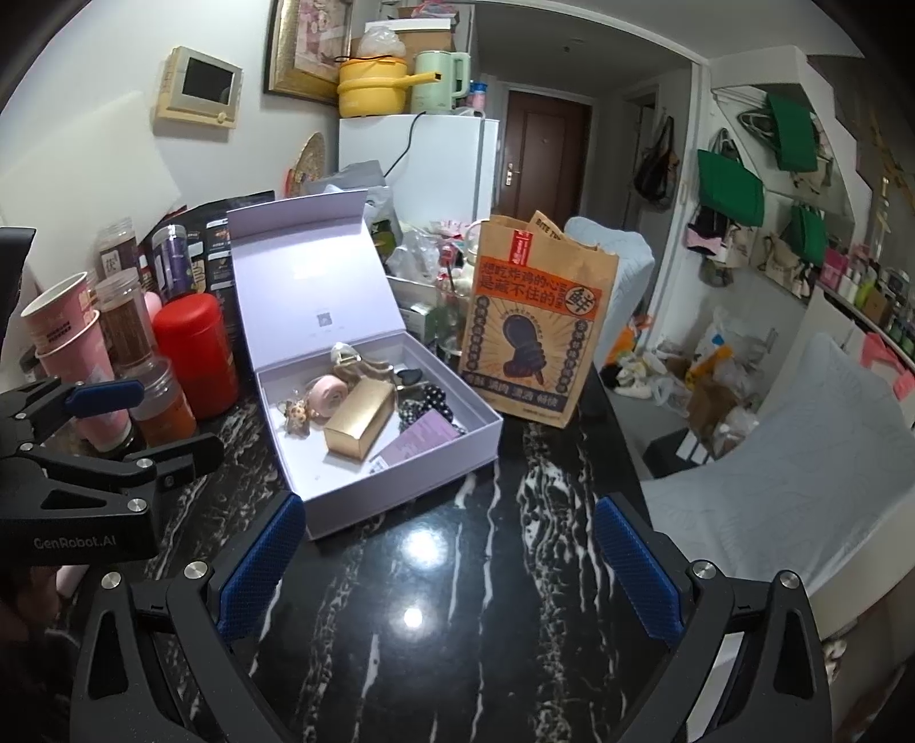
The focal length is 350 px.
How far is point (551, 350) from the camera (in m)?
0.393
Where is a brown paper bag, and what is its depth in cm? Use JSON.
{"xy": [541, 287], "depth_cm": 35.7}
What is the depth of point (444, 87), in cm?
80.0
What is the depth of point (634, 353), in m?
1.927
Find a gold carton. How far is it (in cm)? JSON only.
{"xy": [363, 414], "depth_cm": 38.2}
